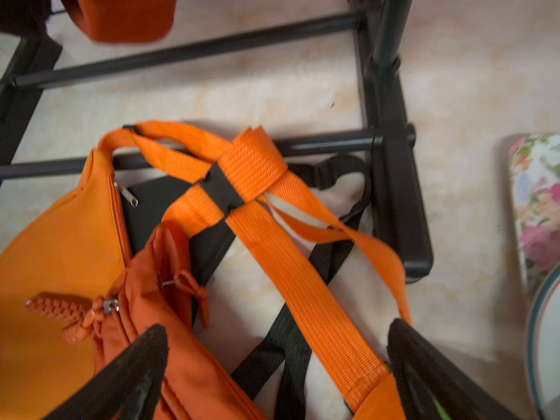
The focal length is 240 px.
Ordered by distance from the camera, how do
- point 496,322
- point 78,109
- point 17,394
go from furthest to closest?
1. point 78,109
2. point 17,394
3. point 496,322

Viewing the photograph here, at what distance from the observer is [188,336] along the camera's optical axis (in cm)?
18.0

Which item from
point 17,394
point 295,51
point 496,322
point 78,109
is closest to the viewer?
point 496,322

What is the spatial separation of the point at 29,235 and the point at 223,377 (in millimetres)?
234

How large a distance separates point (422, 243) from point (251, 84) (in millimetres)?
270

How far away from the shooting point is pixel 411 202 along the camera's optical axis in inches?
7.40

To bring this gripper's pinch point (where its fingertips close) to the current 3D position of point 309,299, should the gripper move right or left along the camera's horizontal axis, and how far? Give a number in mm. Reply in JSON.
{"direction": "right", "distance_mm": 27}

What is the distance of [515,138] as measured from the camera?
227 mm

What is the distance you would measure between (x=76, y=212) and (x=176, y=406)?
0.653 ft

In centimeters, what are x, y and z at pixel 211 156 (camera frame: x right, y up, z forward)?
(-7.1, 5.1, 23.9)

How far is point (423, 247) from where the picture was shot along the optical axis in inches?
6.95

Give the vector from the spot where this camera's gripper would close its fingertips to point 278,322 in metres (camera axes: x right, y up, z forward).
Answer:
(-0.002, -0.047, 0.119)

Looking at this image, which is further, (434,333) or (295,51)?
(295,51)

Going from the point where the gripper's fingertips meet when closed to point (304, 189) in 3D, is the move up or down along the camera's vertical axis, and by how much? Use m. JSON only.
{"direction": "up", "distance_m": 0.063}

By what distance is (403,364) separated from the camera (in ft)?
0.302

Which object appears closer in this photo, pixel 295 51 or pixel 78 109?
pixel 295 51

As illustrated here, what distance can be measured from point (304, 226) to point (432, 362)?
0.521 feet

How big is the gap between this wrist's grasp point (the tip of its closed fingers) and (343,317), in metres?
0.122

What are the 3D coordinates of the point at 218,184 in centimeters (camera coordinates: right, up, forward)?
(-5.5, 2.1, 20.7)

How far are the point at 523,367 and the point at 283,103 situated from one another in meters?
0.313

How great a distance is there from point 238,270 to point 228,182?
88mm

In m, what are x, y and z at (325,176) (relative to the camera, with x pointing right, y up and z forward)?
(0.045, 0.031, 0.234)

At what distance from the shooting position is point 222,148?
23.1 cm

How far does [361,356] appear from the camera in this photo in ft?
0.626

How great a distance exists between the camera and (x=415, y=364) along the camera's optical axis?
0.279 feet

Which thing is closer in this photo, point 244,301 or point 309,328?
point 309,328

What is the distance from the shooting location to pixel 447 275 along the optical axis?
202mm
